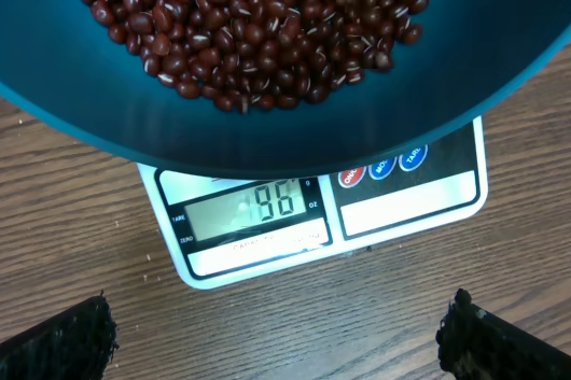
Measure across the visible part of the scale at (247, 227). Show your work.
Real span: about 15.3 cm
Edges: (160, 228), (486, 183)
Apparent span = sqrt((486 - 160)^2 + (228 - 183)^2) = 329 px
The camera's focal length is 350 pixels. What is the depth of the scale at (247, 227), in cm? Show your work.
Depth = focal length * real span / apparent span = 350 * 15.3 / 329 = 16.3 cm
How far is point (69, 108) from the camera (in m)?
0.076
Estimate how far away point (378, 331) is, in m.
0.190
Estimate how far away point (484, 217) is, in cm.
18.4
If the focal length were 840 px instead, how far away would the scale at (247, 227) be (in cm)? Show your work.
Depth = focal length * real span / apparent span = 840 * 15.3 / 329 = 39.1 cm
